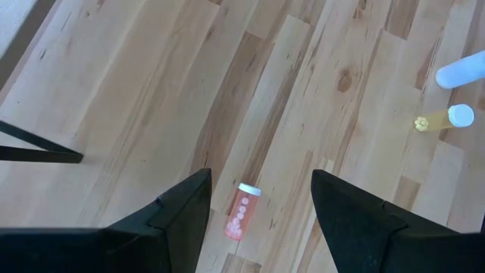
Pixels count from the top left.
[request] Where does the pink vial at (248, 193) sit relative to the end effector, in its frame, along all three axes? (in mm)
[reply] left by 6 mm, down by 111 mm and forward by 164 mm
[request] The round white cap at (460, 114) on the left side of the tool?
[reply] no
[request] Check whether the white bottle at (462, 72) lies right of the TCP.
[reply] yes
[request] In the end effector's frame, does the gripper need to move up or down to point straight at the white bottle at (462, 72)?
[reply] up
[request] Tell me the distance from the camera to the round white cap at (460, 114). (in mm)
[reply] 284 mm
